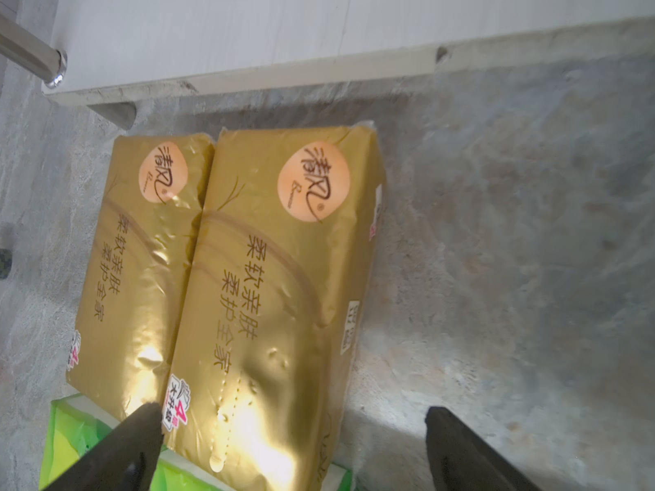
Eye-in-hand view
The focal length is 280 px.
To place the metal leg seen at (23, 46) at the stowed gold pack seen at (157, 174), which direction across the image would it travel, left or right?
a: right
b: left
a: right
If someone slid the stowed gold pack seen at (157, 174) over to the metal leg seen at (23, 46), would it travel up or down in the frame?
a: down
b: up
b: up
